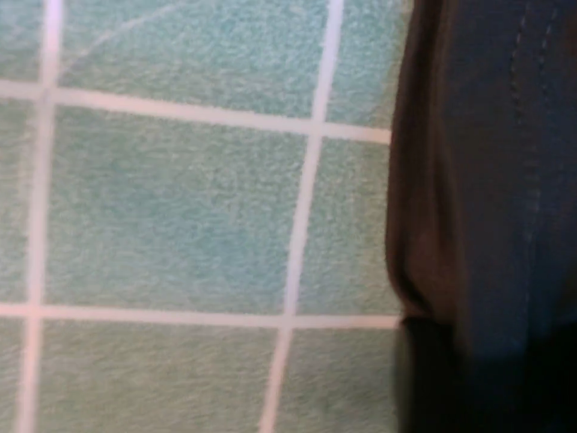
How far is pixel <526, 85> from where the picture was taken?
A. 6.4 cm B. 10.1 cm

B

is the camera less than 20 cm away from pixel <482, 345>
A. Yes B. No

A

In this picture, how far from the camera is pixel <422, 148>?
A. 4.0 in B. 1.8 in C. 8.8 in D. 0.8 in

A

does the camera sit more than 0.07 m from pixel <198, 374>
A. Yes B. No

A

